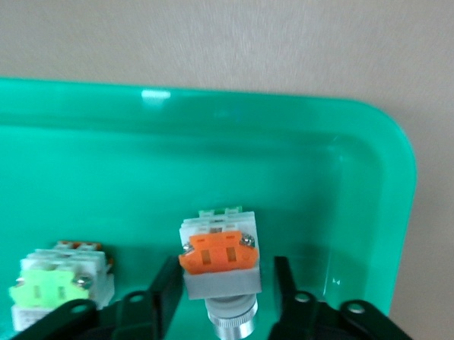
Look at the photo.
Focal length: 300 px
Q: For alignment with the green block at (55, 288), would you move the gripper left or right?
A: left
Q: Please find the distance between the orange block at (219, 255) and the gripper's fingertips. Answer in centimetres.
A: approx. 3.1cm
